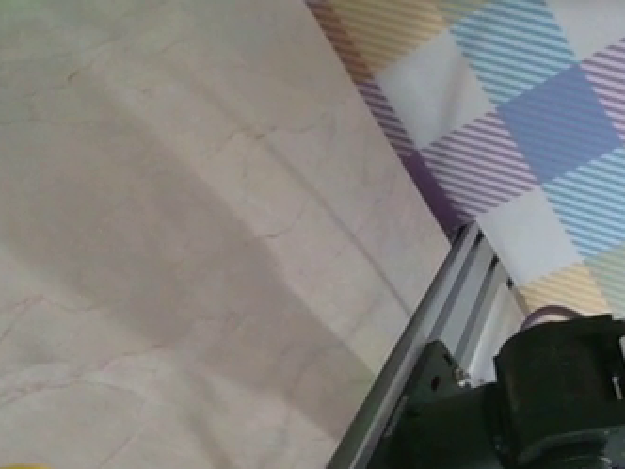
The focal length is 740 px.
1. Which has more distance from the camera: point column 204, row 390 or point column 441, row 247?
A: point column 441, row 247
B: point column 204, row 390
A
2. what is the distance from camera to point column 217, row 257 minus the distance to point column 21, row 245
A: 93 mm
B: 192 mm
A
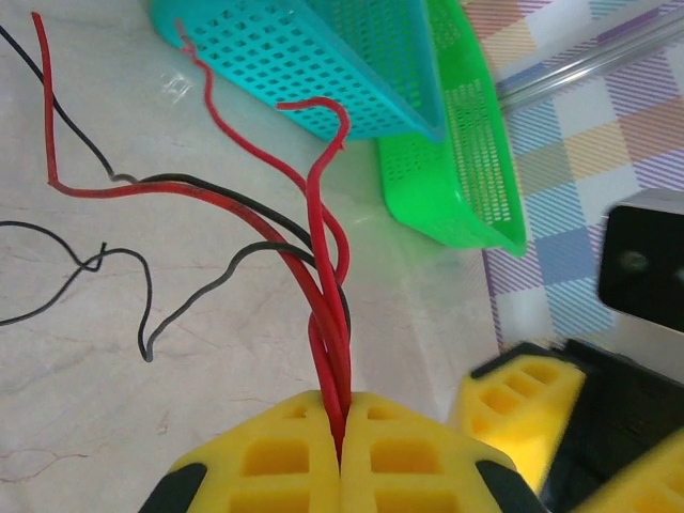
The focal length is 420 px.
3. Which has more distance from the camera: point column 390, row 145 or point column 477, row 453?
A: point column 477, row 453
B: point column 390, row 145
B
4. what is the distance from camera to point column 237, row 238 minus the distance to point column 229, row 457
A: 140 mm
B: 223 mm
B
